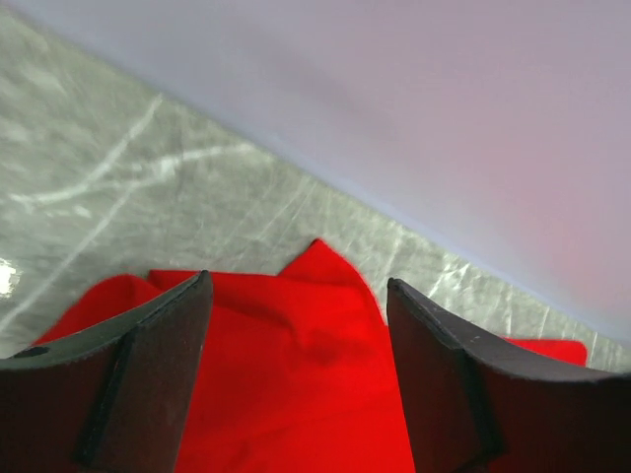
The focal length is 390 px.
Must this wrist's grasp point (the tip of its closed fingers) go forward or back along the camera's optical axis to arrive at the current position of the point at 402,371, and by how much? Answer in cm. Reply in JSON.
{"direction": "back", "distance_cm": 2.6}

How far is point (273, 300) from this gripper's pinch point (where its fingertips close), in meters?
0.122

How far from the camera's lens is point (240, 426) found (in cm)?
23.6

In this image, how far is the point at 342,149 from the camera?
0.922 ft

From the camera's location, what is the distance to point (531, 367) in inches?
2.67

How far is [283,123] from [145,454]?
0.222 metres

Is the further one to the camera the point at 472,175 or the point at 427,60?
the point at 472,175

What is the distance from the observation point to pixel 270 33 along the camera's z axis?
19.4cm

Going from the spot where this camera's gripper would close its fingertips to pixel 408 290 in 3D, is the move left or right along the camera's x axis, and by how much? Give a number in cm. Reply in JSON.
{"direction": "right", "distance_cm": 3.7}

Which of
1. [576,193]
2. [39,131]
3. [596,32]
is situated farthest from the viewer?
[576,193]

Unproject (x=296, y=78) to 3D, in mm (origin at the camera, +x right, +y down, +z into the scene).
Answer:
(-10, -92, 221)

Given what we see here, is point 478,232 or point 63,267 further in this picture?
point 478,232

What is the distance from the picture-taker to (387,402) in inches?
12.53

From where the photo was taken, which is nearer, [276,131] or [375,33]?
[375,33]

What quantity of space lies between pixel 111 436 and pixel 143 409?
0.014 m

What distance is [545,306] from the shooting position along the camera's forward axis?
49.6 cm

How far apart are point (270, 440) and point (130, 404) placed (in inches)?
7.93

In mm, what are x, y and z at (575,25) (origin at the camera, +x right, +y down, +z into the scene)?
(103, -85, 151)

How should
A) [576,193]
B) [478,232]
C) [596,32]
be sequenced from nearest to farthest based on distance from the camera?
[596,32] < [576,193] < [478,232]

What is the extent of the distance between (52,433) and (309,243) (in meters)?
0.243

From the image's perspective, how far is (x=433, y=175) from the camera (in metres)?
0.284

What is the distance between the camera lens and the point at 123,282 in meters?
0.212

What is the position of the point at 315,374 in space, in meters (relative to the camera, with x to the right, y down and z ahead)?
(0.001, 0.097, 0.273)

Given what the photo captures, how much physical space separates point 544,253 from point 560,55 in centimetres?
25.1

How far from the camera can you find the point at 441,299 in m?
0.382

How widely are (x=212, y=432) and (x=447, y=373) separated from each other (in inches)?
7.41

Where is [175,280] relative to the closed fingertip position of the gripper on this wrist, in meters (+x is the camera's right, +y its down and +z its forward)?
(-0.080, 0.008, 0.090)
